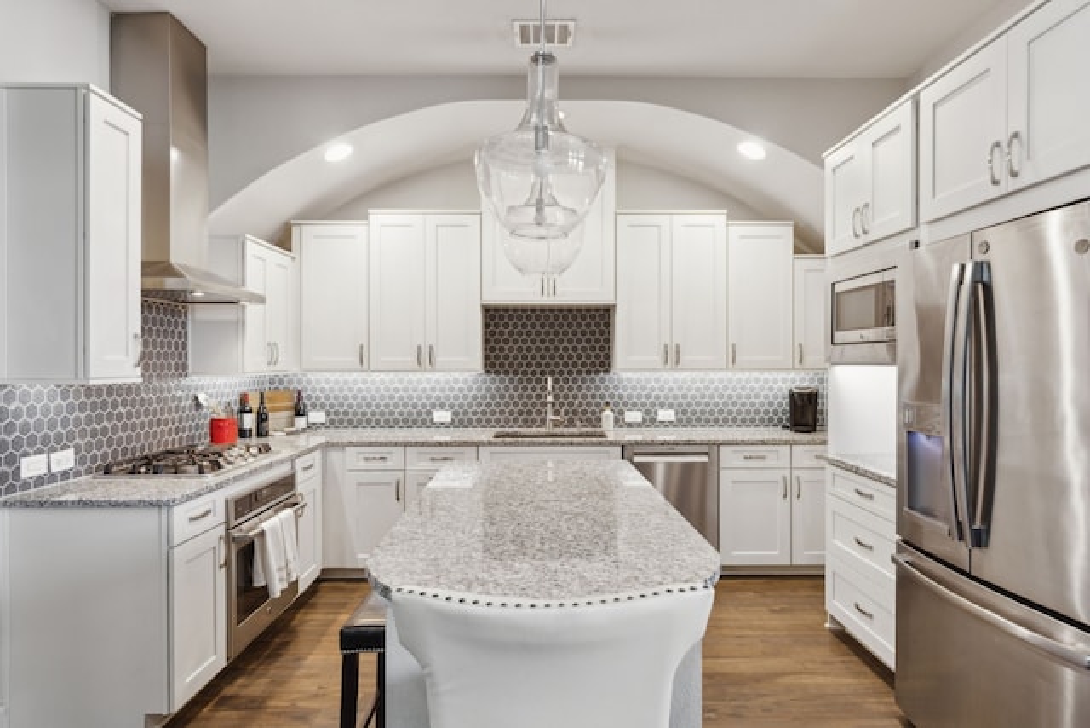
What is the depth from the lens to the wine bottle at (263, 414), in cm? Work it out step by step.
Edge pixels: (263, 392), (263, 437)
Real size across the view ≈ 29.4 cm
Size in the image = 437 - 392 = 45 px
Focal length ≈ 690 px
Distance from the camera = focal length × real size / size in the image = 690 × 29.4 / 45 = 450.8 cm
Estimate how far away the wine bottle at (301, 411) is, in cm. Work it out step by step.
Edge pixels: (300, 389), (300, 429)
Real size across the view ≈ 28.8 cm
Size in the image = 429 - 389 = 40 px
Distance from the camera = focal length × real size / size in the image = 690 × 28.8 / 40 = 496.8 cm
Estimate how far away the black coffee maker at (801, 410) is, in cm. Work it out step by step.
Edge pixels: (803, 386), (803, 433)
Real size across the view ≈ 32.2 cm
Size in the image = 433 - 386 = 47 px
Distance from the camera = focal length × real size / size in the image = 690 × 32.2 / 47 = 472.7 cm
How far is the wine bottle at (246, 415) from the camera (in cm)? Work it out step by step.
Edge pixels: (246, 392), (246, 438)
Real size across the view ≈ 29.3 cm
Size in the image = 438 - 392 = 46 px
Distance from the camera = focal length × real size / size in the image = 690 × 29.3 / 46 = 439.5 cm
